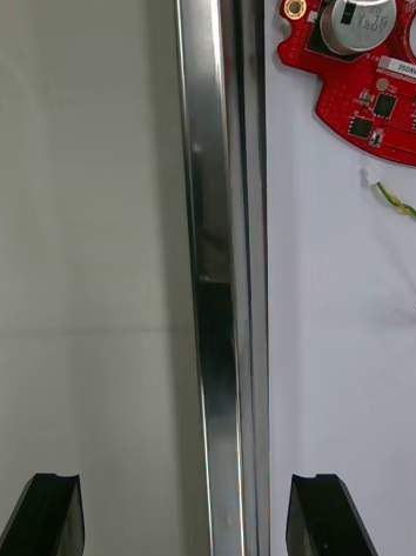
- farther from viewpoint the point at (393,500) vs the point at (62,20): the point at (393,500)
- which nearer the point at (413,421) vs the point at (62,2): the point at (62,2)
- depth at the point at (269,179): 5.7 inches
